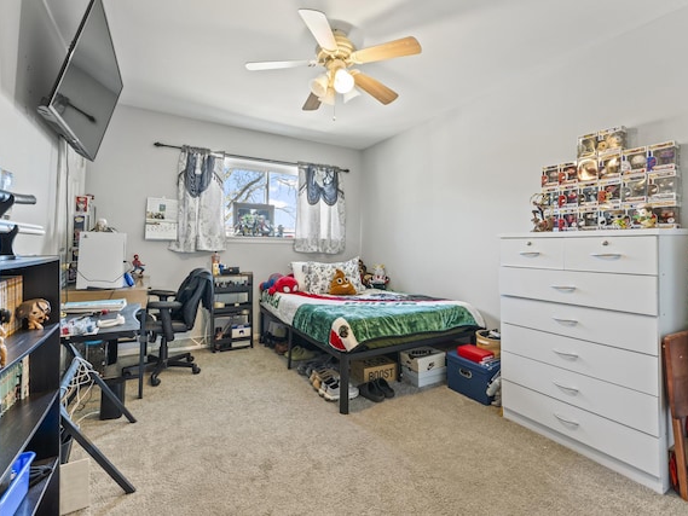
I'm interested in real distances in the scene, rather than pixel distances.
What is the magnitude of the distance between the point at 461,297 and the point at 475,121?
1715 mm

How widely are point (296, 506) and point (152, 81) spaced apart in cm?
336

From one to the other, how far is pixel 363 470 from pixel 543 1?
2806mm

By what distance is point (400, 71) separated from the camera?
2792mm

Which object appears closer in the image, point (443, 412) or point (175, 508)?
point (175, 508)

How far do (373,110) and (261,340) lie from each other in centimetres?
283

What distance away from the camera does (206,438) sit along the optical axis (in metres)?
2.07

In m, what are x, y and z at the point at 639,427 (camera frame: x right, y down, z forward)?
(1.45, 0.83, 1.69)

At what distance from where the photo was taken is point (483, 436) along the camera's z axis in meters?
2.10

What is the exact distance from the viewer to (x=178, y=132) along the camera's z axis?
3827mm

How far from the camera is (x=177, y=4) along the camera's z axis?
207 centimetres

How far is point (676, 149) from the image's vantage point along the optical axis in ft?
6.54

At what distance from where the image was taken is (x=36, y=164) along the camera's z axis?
2.06 m

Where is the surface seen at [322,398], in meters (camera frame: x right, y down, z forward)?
(-0.16, 1.06, 2.62)

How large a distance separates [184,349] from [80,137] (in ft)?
7.76

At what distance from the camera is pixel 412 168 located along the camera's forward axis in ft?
13.4

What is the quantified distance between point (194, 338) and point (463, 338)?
2.88m

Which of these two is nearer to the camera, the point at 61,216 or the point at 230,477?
the point at 230,477

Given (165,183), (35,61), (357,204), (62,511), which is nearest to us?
(62,511)

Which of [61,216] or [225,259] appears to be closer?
[61,216]

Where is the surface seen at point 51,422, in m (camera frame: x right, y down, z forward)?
(-1.15, 0.64, 1.36)

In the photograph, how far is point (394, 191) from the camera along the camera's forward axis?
14.4 feet

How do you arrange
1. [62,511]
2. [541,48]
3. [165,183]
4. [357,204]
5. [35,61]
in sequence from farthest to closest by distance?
[357,204] → [165,183] → [541,48] → [35,61] → [62,511]
